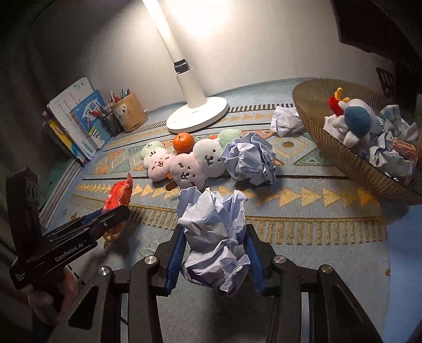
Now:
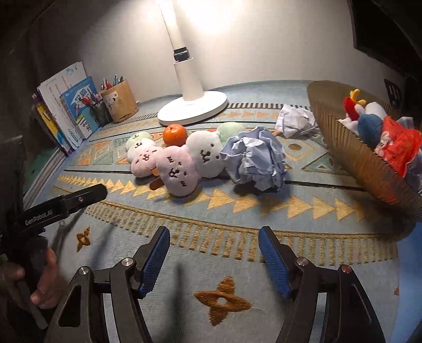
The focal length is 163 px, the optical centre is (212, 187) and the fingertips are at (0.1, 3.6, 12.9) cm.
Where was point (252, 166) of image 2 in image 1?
[244, 166]
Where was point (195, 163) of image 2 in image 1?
[202, 167]
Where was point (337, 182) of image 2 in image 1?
[325, 173]
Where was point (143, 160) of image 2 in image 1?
[158, 166]
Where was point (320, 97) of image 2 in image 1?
[310, 97]
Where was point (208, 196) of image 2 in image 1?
[214, 192]
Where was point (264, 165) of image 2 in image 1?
[255, 164]
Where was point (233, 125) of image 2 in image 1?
[231, 132]
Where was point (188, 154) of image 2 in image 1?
[195, 160]
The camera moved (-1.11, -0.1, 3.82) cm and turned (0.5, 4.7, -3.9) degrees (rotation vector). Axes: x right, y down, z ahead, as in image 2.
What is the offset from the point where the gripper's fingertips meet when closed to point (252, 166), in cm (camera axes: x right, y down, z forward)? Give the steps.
Same point in image 1: (244, 166)
Lens distortion: small
Without the rotation = (244, 166) rotated by (-0.5, -4.7, 3.9) degrees = (232, 169)
Shift in x = 232 − 252 = -20 px
Pixels from centre = 232 − 212 = 20 px
Depth = (focal length × move right − pixels from centre × move ahead) ÷ shift = (163 × (-1.11) − 20 × 3.82) ÷ (-20) = (-180.93 − 76.4) ÷ (-20) = -257.33 ÷ (-20) = 12.9 cm
Right of the camera = (x − centre x) × depth ÷ focal length = (252 − 212) × 12.9 ÷ 163 = 3.2 cm
Down from the camera = (y − centre y) × depth ÷ focal length = (166 − 187) × 12.9 ÷ 163 = -1.7 cm
From the fingertips = (right, down, depth) − fingertips = (3.2, -1.7, 12.9) − (0.1, 3.6, 12.9) = (3.1, -5.3, 0.0) cm
If I closed now, would that point be between the fingertips? no
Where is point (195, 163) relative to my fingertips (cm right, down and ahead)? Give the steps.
Same point in image 1: (202, 167)
Lens distortion: small
Without the rotation = (202, 167) rotated by (-0.5, -4.7, 3.9) degrees = (190, 167)
Shift in x = 190 − 195 = -5 px, too small to triangulate
Depth ≈ 16.7 cm
Right of the camera = (x − centre x) × depth ÷ focal length = (195 − 212) × 16.7 ÷ 163 = -1.7 cm
Down from the camera = (y − centre y) × depth ÷ focal length = (163 − 187) × 16.7 ÷ 163 = -2.5 cm
From the fingertips = (right, down, depth) − fingertips = (-1.7, -2.5, 16.7) − (0.1, 3.6, 12.9) = (-1.8, -6.1, 3.8) cm
If I closed now, would that point be between the fingertips? no
